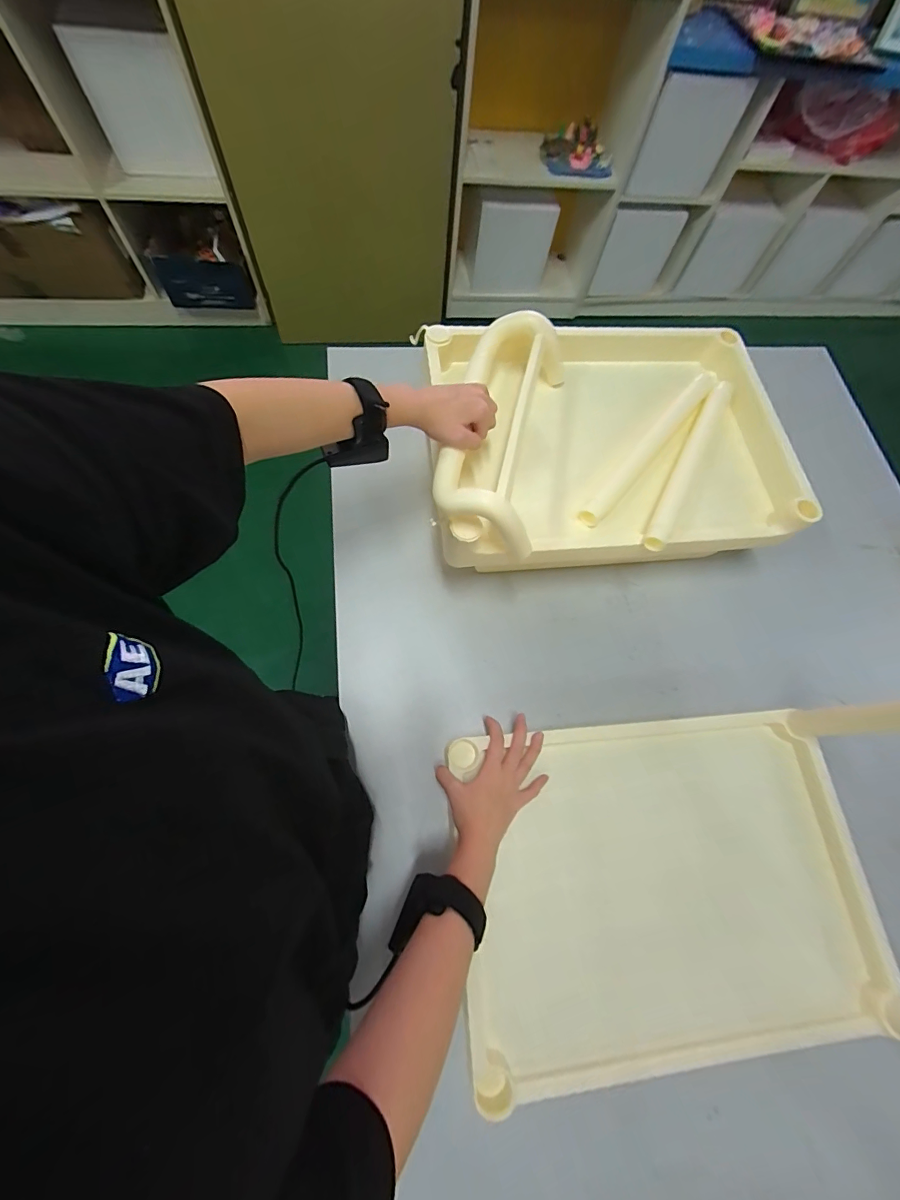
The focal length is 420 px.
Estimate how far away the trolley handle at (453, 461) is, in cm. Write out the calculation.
Opposite edges: (518, 312), (473, 540)
Physical size ≈ 28.5 cm
Size in the image = √((518 − 473)² + (540 − 312)²) = 232 px
Depth = focal length × physical size ÷ size in the image = 420 × 28.5 ÷ 232 = 51.6 cm
